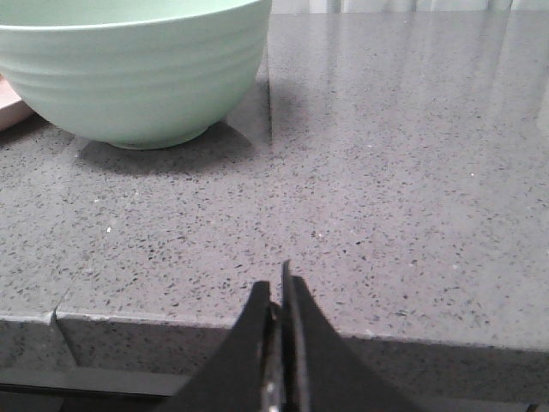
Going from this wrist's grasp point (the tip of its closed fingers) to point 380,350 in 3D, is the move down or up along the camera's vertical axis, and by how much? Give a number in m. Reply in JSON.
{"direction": "down", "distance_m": 0.030}

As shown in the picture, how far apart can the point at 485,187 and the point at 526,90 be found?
0.184 m

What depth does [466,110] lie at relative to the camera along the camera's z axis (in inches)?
13.70

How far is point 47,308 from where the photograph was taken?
18.7cm

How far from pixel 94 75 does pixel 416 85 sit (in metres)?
0.292

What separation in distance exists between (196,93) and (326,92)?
6.78 inches

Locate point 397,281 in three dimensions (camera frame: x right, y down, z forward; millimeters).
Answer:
(57, 39, 192)

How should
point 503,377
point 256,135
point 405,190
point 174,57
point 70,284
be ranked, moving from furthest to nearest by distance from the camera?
point 256,135 > point 405,190 > point 174,57 > point 70,284 > point 503,377

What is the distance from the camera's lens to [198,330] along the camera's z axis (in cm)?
17.7

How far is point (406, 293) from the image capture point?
0.186 metres

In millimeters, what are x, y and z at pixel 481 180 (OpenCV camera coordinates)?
(128, -9, 259)

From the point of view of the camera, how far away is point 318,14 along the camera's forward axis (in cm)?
69.6

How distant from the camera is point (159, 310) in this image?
183 mm

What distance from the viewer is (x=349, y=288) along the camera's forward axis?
190 mm

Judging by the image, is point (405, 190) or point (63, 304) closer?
point (63, 304)

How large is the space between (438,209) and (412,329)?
0.292ft

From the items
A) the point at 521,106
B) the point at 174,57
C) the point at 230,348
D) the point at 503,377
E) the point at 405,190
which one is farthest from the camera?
the point at 521,106

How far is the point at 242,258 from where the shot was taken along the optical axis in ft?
0.685

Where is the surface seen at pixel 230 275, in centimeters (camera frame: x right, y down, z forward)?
(-2.0, 3.7, 19.9)

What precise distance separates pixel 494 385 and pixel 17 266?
0.223 meters

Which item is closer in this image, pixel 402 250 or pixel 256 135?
pixel 402 250

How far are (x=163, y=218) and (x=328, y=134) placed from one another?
0.146m

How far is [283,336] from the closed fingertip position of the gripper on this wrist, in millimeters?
19

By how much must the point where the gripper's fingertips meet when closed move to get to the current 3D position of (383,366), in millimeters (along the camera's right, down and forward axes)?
(43, 38, 58)

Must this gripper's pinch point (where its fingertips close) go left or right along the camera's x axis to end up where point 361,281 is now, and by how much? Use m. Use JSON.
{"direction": "right", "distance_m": 0.038}

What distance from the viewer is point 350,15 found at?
0.674 m

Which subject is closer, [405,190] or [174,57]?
[174,57]
